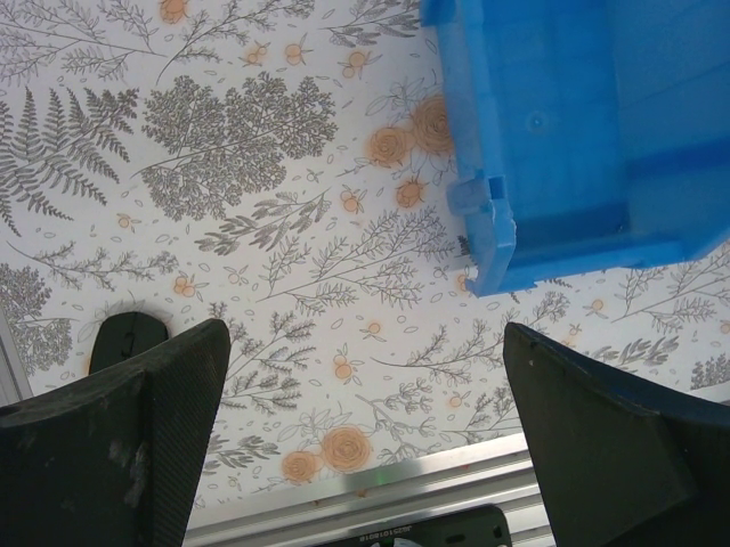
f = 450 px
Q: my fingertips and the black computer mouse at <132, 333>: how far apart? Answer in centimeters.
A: 25.5 cm
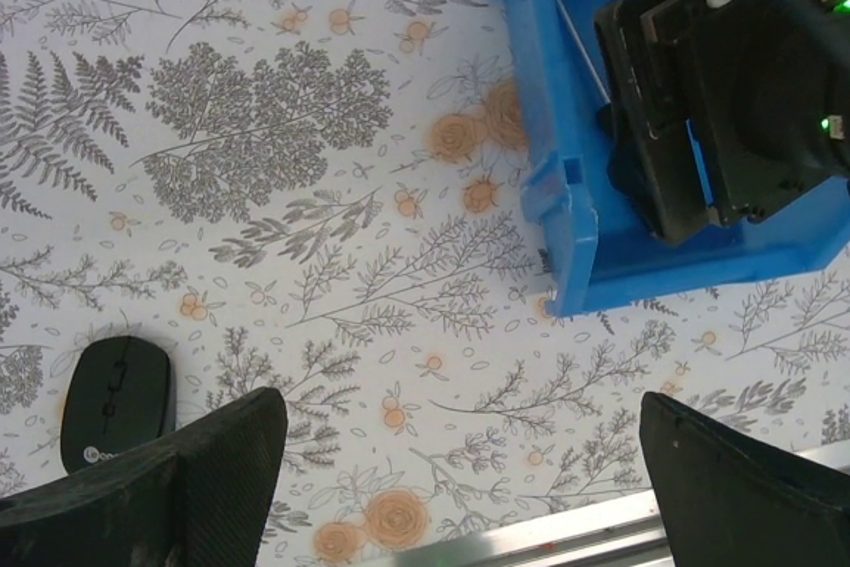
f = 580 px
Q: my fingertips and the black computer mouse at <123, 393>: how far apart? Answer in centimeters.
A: 26.8 cm
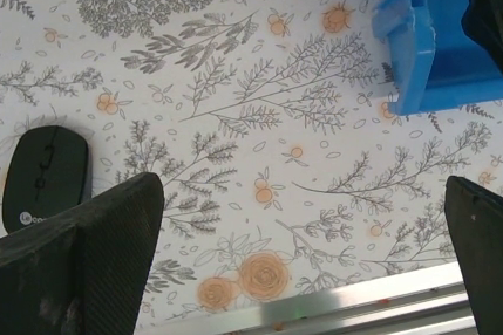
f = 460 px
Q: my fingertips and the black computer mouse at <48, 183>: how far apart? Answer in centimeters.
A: 26.3 cm
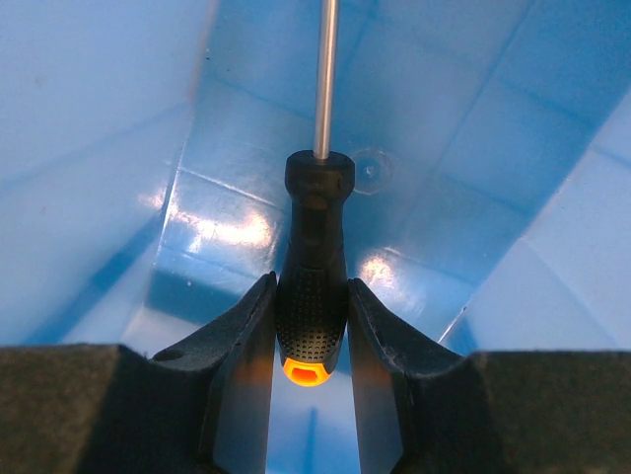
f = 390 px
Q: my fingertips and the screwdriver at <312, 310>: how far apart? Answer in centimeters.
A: 2.0 cm
